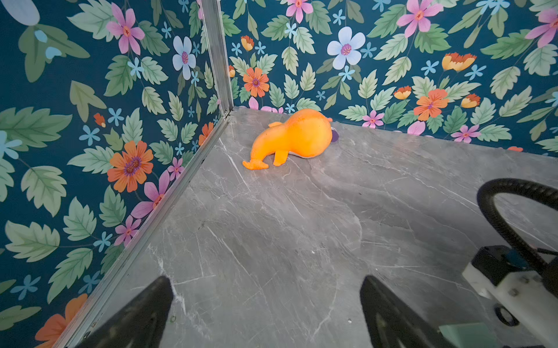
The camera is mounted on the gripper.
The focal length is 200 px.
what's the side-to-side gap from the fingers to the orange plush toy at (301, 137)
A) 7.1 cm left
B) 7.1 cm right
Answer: B) 7.1 cm right
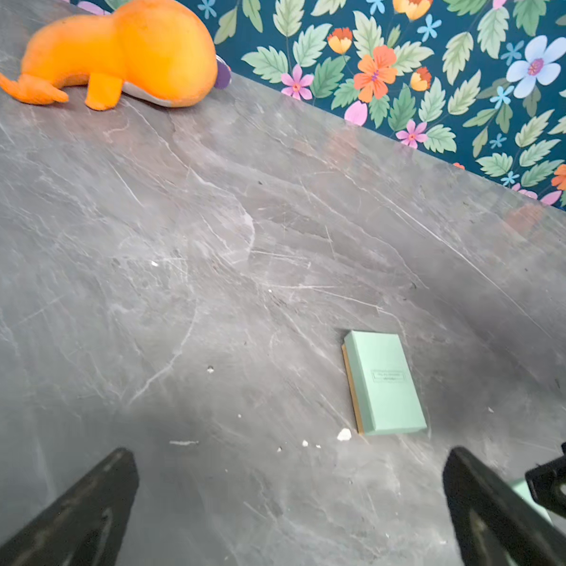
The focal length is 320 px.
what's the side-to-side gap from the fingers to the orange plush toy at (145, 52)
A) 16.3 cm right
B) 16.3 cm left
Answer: B) 16.3 cm left
